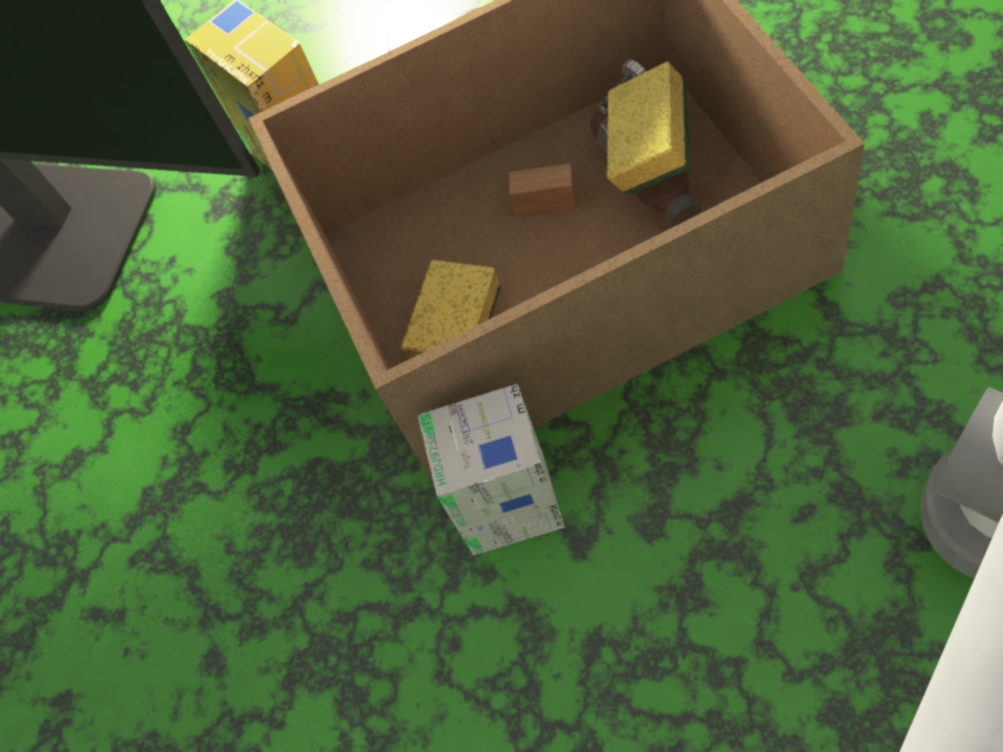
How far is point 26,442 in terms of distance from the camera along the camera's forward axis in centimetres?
101.2

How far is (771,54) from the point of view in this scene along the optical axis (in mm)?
851

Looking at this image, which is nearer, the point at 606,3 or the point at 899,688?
the point at 899,688

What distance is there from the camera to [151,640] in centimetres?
89.6

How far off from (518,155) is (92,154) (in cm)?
39.4

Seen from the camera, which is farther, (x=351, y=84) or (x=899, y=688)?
(x=351, y=84)

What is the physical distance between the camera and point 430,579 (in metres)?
0.88

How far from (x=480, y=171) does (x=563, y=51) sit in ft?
0.46

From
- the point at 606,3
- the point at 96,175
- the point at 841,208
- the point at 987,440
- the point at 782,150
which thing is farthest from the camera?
the point at 96,175

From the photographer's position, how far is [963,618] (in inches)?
15.22

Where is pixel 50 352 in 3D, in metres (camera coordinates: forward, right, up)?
(1.058, -0.440, 0.023)

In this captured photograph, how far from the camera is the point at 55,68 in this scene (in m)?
0.86

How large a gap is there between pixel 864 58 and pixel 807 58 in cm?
5.3

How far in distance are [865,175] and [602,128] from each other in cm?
24.2

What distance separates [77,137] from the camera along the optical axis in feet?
3.09

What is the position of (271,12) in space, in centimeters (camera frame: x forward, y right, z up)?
(123.1, -26.1, 41.3)

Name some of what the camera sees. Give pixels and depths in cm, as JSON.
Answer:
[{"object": "sponge", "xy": [450, 305], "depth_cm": 95.7}, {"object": "box", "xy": [490, 470], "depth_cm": 76.9}]

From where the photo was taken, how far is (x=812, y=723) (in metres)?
0.78
